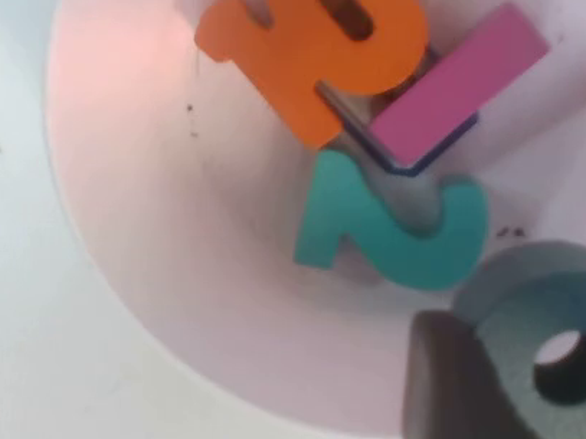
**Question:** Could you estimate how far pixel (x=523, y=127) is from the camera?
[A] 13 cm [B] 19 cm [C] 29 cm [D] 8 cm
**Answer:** B

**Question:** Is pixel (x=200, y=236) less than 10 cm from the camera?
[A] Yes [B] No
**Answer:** B

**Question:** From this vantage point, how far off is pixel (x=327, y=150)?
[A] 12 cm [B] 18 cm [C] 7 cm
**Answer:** B

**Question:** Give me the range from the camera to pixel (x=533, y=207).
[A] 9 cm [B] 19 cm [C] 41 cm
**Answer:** B

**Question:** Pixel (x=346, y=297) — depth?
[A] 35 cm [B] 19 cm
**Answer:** B

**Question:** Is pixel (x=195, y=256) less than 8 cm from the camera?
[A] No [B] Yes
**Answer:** A

